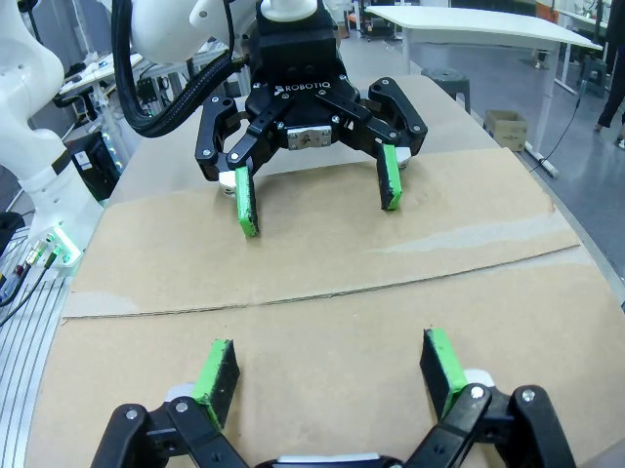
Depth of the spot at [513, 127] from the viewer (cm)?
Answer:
approx. 181.1cm
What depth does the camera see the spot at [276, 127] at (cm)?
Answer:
approx. 24.3cm
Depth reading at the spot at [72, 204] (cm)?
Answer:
approx. 53.3cm
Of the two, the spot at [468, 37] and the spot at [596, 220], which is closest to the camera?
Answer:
the spot at [468, 37]
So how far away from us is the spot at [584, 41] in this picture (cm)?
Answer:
approx. 109.9cm
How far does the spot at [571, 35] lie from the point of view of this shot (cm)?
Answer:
approx. 117.1cm
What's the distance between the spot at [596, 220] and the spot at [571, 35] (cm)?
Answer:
approx. 97.3cm
